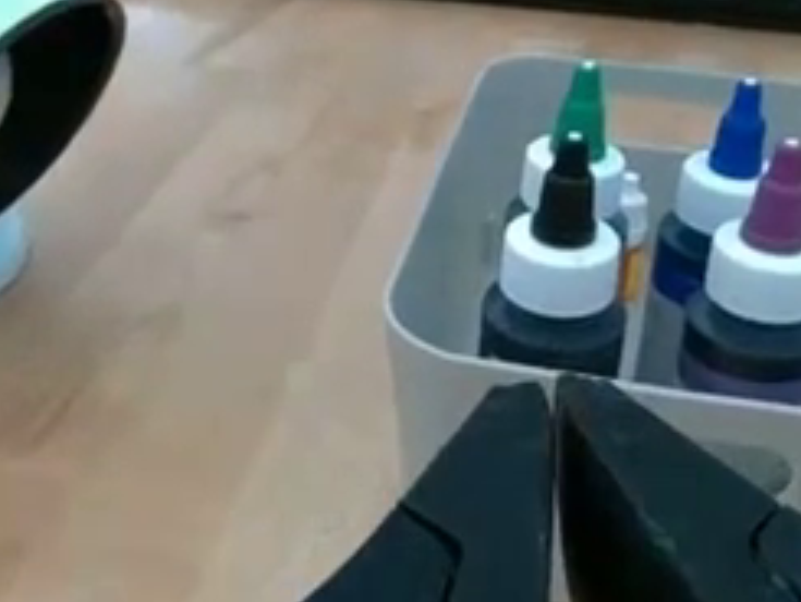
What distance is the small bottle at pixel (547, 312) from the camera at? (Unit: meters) around 0.249 m
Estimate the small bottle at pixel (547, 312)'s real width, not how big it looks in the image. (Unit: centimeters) around 2.8 cm
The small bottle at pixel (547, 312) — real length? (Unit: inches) around 1.9 in
